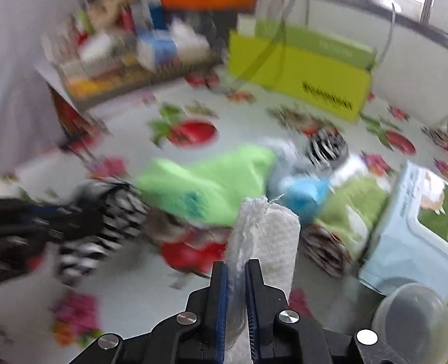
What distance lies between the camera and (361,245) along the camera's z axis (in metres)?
0.188

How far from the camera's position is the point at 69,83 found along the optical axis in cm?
48.0

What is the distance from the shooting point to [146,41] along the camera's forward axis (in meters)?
0.465

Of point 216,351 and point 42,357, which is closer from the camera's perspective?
point 216,351

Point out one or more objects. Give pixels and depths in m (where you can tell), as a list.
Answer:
- clear plastic bowl [414, 322]
- white rolled towel [266, 232]: 0.130 m
- small striped ball [327, 148]: 0.288 m
- pale blue wipes pack [417, 228]: 0.158 m
- green rolled towel [352, 204]: 0.210 m

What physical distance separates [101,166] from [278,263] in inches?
9.87

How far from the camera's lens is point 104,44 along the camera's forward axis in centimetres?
54.9

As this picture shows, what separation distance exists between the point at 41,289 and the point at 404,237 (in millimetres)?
315

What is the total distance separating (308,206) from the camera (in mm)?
188

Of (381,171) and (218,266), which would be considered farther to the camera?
(381,171)

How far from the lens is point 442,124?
1.262 ft

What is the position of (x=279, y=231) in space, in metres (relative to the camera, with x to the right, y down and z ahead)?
(0.030, 0.027, 0.133)

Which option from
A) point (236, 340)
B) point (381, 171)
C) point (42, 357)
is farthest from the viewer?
point (381, 171)

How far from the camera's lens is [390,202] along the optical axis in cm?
19.8

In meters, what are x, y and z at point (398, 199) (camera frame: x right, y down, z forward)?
(0.155, 0.013, 0.185)

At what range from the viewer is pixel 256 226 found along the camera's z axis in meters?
0.130

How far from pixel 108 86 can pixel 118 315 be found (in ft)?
1.231

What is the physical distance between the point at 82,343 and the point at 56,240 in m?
0.093
